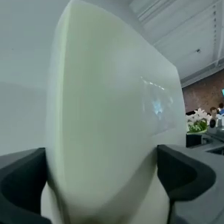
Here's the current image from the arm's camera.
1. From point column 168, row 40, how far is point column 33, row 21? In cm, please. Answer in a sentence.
The distance separating point column 168, row 40 and point column 33, row 21 is roughly 264.8 cm.
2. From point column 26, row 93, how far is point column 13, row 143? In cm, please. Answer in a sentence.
The distance separating point column 26, row 93 and point column 13, row 143 is roughly 8.6 cm.
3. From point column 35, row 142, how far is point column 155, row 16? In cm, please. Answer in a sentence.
The distance separating point column 35, row 142 and point column 155, row 16 is roughly 210.1 cm.
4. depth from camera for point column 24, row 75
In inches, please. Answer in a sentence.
Point column 24, row 75 sits 6.4 in from the camera.
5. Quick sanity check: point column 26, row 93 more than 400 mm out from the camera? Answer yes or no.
no
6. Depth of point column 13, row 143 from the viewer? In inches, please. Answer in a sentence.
The distance from the camera to point column 13, row 143 is 5.3 in.
